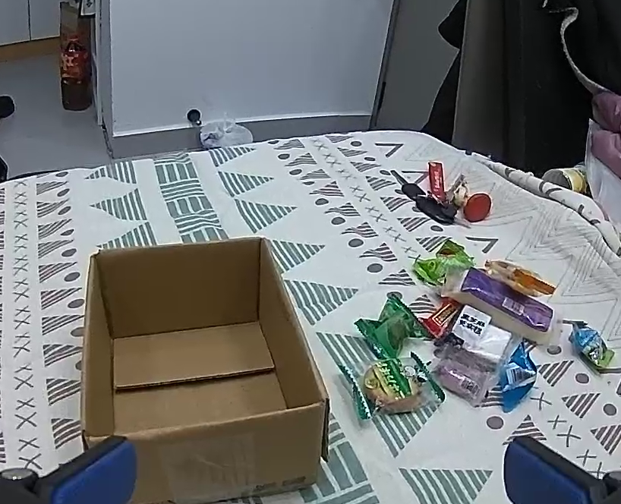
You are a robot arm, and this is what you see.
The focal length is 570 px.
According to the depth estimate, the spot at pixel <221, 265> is 49.7 centimetres from the camera.
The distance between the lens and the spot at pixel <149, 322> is 51.0 centimetres.
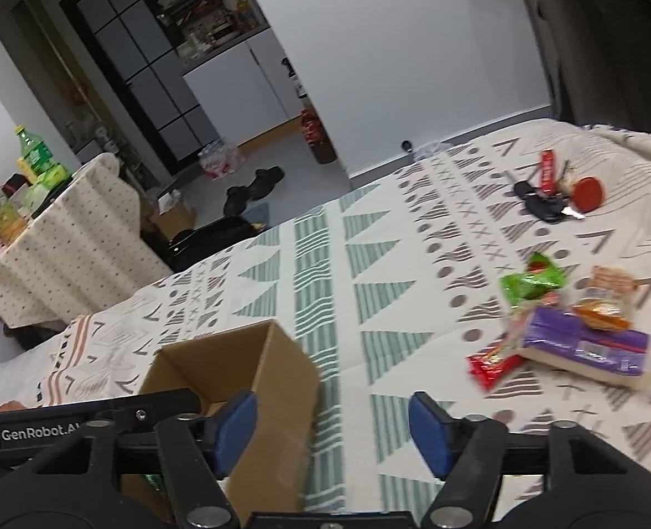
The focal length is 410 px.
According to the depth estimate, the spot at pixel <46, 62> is 250.3 centimetres from the camera.
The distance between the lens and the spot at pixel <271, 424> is 29.1 centimetres.
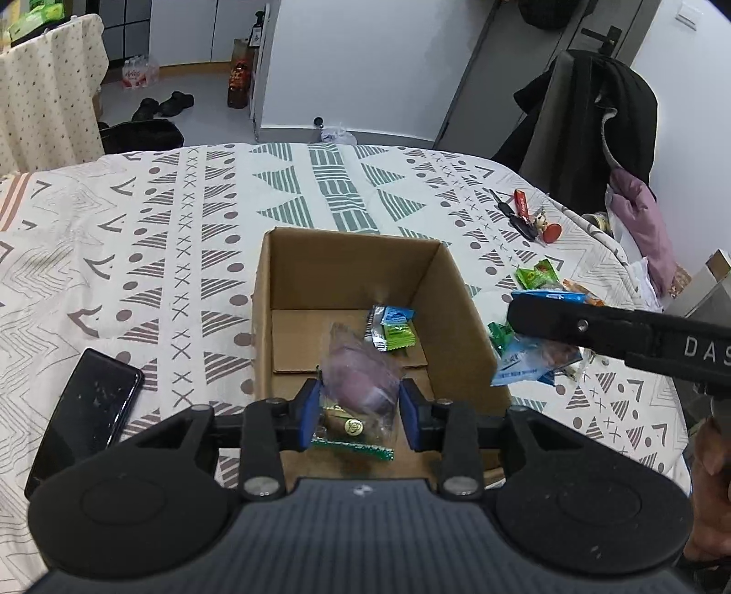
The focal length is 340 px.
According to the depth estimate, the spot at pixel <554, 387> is 34.6 centimetres from the camera.
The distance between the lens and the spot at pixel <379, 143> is 156.2 centimetres.
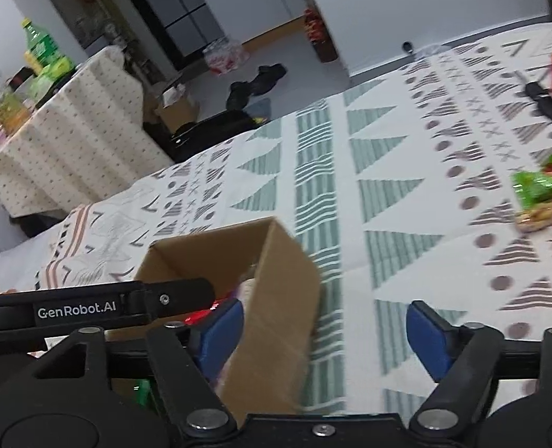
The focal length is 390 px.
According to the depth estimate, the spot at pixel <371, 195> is 41.6 centimetres from the camera.
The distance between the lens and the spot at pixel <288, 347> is 27.6 centimetres.
